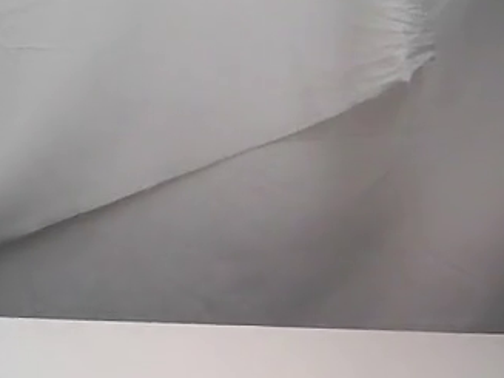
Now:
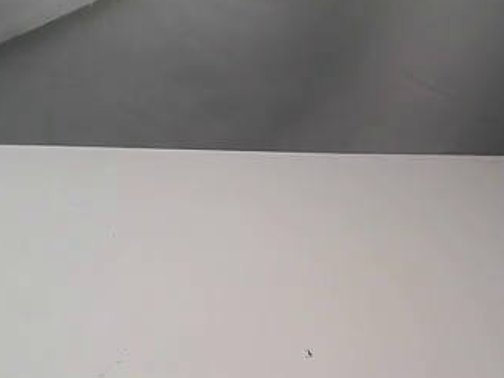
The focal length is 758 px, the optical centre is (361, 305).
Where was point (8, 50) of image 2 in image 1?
[65, 227]
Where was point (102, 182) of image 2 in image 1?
[143, 359]
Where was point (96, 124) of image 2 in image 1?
[139, 292]
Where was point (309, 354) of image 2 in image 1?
out of view
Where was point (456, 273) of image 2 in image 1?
out of view
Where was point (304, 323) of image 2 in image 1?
out of view
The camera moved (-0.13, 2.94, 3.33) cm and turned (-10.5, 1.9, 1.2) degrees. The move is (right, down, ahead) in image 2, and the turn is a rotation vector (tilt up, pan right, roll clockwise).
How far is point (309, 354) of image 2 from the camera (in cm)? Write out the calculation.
In image 1: out of view, so can't triangulate
Depth by eye ≈ 43.9 cm
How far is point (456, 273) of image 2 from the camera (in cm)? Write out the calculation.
In image 1: out of view, so can't triangulate
Depth by eye ≈ 51.9 cm
